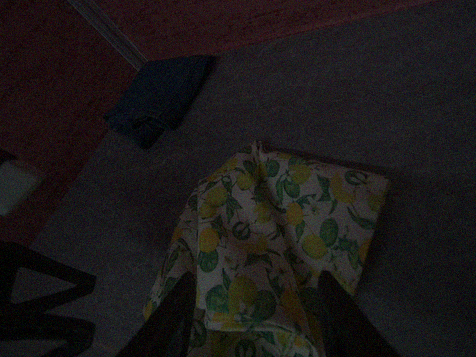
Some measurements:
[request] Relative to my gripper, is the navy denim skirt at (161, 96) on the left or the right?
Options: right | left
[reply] left
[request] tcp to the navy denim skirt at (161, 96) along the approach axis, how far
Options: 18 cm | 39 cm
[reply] 39 cm
